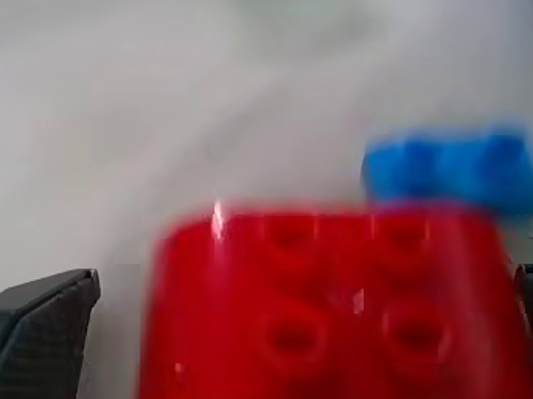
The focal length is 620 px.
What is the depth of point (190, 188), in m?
0.122
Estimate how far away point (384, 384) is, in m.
0.082
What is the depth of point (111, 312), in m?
0.106
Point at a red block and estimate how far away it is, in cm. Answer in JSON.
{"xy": [334, 326], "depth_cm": 8.4}
